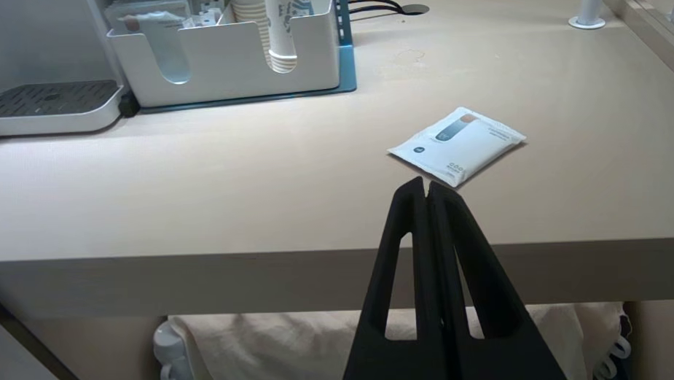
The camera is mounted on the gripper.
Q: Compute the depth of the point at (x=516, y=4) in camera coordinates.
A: About 871 millimeters
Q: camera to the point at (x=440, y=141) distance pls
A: About 544 millimeters
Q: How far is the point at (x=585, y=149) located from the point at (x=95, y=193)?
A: About 552 millimeters
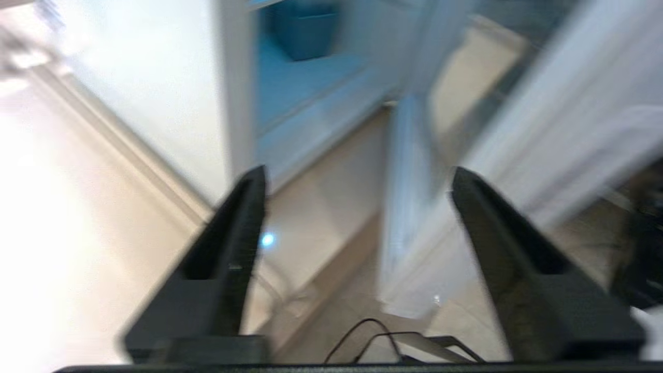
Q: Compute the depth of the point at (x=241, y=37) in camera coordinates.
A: About 227 millimeters
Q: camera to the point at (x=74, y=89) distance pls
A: About 491 millimeters
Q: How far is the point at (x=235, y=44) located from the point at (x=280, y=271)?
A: About 265 millimeters
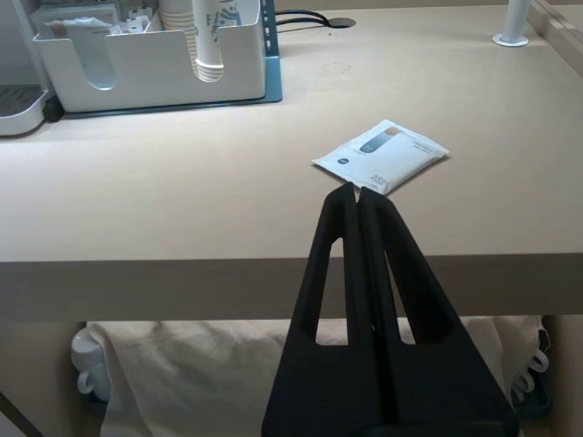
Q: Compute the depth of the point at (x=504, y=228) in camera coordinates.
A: About 448 millimeters
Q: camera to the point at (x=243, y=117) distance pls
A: About 647 millimeters
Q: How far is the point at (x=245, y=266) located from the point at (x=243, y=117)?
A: About 270 millimeters
